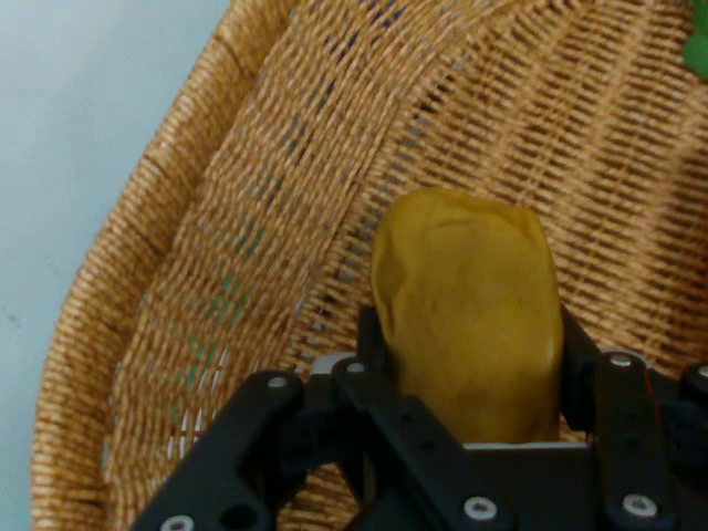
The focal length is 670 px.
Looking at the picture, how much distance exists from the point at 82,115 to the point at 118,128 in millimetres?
16

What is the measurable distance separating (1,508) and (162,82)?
0.177 m

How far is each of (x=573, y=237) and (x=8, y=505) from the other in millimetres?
229

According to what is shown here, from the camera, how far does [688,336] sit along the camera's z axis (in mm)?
231

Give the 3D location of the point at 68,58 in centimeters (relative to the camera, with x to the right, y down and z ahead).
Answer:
(-12.0, -8.6, 28.2)

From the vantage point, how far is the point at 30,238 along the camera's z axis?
270 millimetres

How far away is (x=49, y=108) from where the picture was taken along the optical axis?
27.9cm

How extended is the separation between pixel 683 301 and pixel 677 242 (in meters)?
0.021

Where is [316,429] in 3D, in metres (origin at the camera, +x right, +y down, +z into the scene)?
(-0.008, 0.035, 0.142)

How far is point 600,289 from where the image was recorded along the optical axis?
238 millimetres

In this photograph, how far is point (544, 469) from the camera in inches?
4.48

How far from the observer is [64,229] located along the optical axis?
272 millimetres

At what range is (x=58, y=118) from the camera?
27.8 cm

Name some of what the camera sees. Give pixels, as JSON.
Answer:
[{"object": "yellow-brown potato", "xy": [470, 310]}]

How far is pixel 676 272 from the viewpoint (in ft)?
0.779
